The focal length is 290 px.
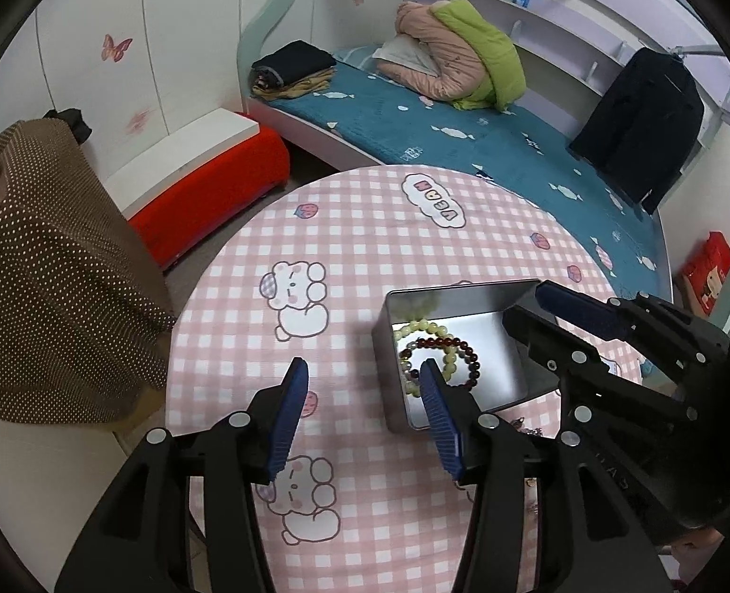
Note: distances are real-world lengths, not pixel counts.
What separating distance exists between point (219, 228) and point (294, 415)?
1.20 metres

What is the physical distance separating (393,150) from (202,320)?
0.79m

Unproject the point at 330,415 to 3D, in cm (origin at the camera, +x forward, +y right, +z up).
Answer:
(21.4, -2.7, -9.4)

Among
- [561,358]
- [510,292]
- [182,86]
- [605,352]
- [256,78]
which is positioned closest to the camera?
[561,358]

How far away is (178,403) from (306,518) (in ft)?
0.46

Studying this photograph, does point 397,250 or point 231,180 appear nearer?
point 397,250

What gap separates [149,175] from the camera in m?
0.73

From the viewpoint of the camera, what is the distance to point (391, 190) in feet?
1.09

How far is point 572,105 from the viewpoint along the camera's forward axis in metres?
1.01

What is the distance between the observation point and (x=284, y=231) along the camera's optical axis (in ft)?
0.95

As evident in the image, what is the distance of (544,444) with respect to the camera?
0.220ft

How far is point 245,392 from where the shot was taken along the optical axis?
213 millimetres

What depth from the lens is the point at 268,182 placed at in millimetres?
1090

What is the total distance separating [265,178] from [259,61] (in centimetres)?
53.8

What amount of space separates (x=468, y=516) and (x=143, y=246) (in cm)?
99.4

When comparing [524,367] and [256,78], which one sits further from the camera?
[256,78]

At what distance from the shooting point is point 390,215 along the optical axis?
0.31 metres

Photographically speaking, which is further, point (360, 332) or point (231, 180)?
point (231, 180)

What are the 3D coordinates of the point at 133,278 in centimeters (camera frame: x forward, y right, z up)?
(45.3, -47.5, 3.5)

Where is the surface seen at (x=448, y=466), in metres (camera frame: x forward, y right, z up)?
(0.071, 0.024, -0.050)

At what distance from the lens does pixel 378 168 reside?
1.147 ft

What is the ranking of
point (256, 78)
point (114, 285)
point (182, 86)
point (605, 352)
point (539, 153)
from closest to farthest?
point (605, 352)
point (114, 285)
point (182, 86)
point (256, 78)
point (539, 153)

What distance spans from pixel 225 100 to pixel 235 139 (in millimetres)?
340
